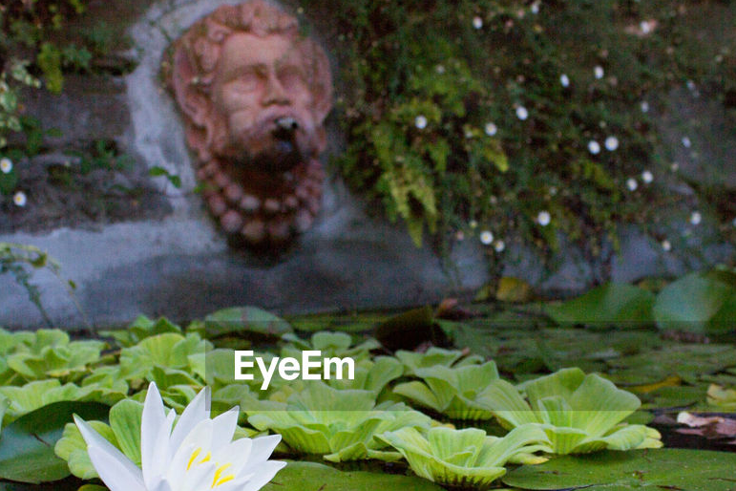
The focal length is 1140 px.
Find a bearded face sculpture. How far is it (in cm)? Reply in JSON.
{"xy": [256, 118], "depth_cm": 168.4}
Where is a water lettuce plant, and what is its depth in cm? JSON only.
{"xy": [336, 422], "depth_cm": 75.7}
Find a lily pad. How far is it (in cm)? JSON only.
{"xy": [655, 471], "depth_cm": 72.6}
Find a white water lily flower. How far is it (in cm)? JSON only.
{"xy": [190, 485], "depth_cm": 54.8}
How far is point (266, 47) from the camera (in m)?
1.714
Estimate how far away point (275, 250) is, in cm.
185.7
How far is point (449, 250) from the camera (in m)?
2.016
